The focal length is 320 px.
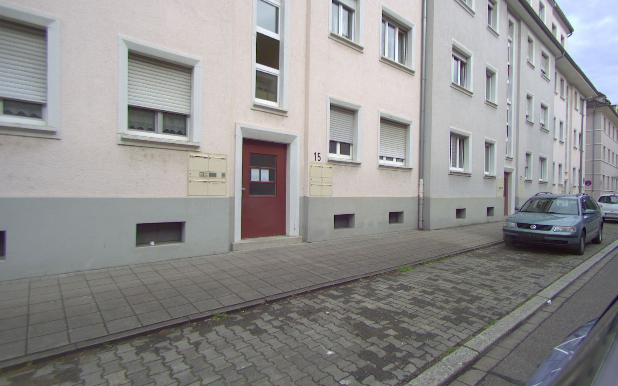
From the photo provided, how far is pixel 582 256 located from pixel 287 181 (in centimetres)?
716

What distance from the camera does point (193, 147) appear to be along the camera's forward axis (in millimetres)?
5900

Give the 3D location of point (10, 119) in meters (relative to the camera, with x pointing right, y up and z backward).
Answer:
(-4.18, 0.99, -4.45)

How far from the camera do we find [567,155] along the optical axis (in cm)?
2447

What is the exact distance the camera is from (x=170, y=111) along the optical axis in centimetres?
580

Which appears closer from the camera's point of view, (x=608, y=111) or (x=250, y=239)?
(x=250, y=239)

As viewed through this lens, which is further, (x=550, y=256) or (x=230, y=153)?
(x=550, y=256)

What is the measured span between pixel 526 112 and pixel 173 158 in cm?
1818

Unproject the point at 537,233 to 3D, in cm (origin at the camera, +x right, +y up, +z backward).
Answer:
(567, -97, -805)

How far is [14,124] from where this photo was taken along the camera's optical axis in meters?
4.48

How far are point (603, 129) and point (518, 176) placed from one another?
26041mm

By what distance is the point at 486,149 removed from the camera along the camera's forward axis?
13.8 metres

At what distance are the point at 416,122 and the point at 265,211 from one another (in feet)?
20.9

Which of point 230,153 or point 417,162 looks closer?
point 230,153

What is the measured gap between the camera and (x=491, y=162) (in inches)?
575

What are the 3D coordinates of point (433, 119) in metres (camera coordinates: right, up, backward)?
(4.14, 2.36, -10.80)

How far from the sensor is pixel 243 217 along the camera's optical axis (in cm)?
700

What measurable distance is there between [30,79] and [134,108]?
1.38 metres

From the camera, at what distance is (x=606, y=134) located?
111 feet

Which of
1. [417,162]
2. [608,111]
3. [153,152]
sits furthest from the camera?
[608,111]

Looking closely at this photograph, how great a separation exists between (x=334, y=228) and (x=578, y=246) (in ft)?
19.2

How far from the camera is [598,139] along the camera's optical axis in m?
33.4

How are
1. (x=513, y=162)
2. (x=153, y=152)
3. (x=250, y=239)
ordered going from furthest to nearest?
1. (x=513, y=162)
2. (x=250, y=239)
3. (x=153, y=152)
